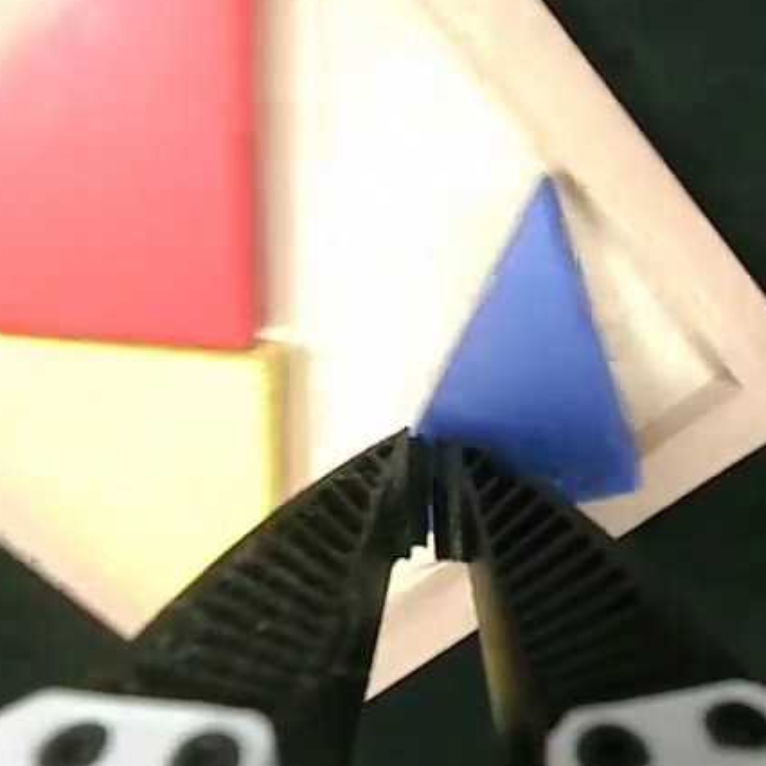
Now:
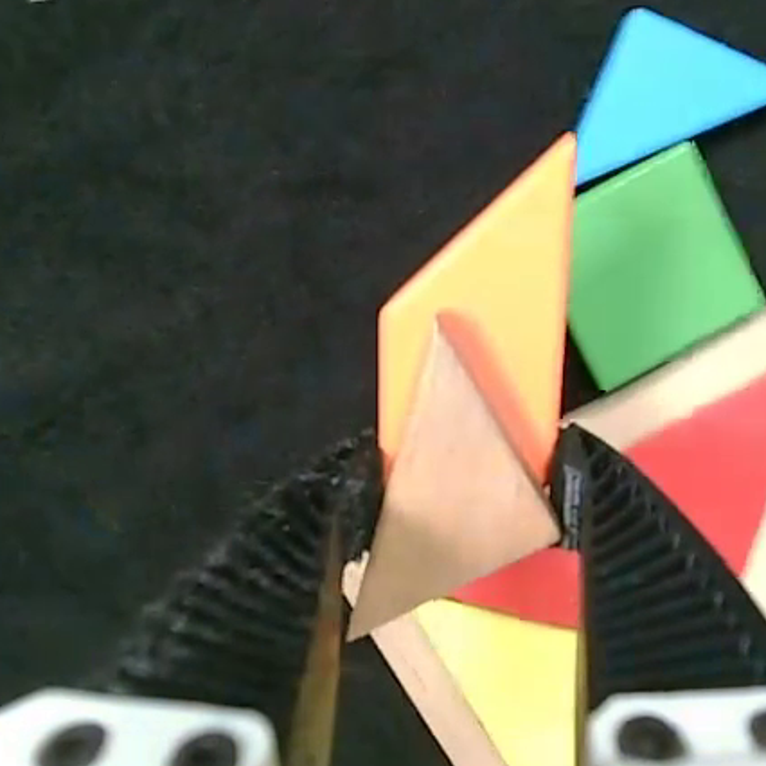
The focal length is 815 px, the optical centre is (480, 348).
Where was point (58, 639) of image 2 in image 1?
out of view
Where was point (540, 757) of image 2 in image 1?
[175, 529]
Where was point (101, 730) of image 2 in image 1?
on the gripper
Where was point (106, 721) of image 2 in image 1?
on the gripper
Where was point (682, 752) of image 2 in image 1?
on the gripper
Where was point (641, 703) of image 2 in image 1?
on the gripper
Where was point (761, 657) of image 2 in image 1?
on the gripper
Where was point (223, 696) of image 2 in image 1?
on the gripper
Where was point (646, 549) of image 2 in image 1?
on the gripper
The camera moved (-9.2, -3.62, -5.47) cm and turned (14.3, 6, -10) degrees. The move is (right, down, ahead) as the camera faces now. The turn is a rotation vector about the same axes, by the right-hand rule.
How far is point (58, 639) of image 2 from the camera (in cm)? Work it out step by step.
Match in image 1: out of view, so can't triangulate
Depth by eye ≈ 17.8 cm
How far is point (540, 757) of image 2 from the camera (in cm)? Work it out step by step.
Match in image 1: (175, 529)
Lens distortion: small
Corrected for the turn = (175, 529) rotated by (-14.3, -6, 10) degrees = (-9, 700)
Disparity in x = -9 - 540 = -549 px
Pixels from centre = -9 - 480 = -489 px
Depth = (focal length · move right - pixels from centre · move ahead) / disparity = (815 · (-9.2) - (-489) · (-5.47)) / (-549) = (-7498 - 2674.83) / (-549) = -10172.83 / (-549) = 18.5 cm
